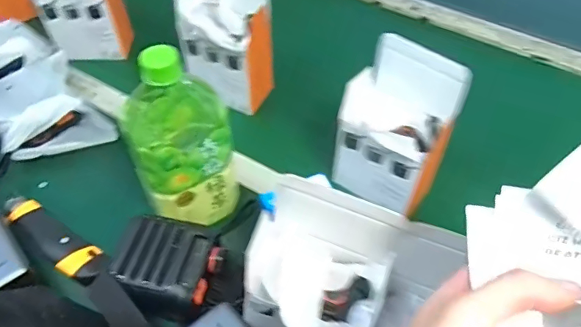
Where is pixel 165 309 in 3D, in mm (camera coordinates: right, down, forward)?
(-124, 144, 481)

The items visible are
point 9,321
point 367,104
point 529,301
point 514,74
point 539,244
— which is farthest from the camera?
point 514,74

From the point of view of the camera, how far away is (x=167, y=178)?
0.45 m

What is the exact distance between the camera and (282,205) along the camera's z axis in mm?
358

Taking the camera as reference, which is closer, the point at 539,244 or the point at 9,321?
the point at 539,244

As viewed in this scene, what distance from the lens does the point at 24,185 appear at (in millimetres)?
570

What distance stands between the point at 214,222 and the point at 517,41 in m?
0.54

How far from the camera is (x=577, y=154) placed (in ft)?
0.76

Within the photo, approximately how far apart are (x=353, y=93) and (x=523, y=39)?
1.272 ft

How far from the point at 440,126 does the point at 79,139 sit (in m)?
0.46

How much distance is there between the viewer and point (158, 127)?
0.49m

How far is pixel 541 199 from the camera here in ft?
0.78

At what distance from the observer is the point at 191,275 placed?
1.519ft

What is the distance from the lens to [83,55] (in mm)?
720

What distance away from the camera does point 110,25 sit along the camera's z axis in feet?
2.24

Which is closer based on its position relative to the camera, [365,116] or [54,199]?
[365,116]

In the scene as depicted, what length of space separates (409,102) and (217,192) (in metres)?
0.22

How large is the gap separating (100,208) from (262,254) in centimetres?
37.3

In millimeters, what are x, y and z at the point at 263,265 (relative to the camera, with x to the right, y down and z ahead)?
(-20, 77, 364)

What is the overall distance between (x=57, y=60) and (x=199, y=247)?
35.7cm

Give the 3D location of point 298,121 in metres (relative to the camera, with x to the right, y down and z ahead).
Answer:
(0.012, -0.065, 0.751)

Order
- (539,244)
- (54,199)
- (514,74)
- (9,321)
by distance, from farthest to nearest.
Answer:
(514,74), (54,199), (9,321), (539,244)
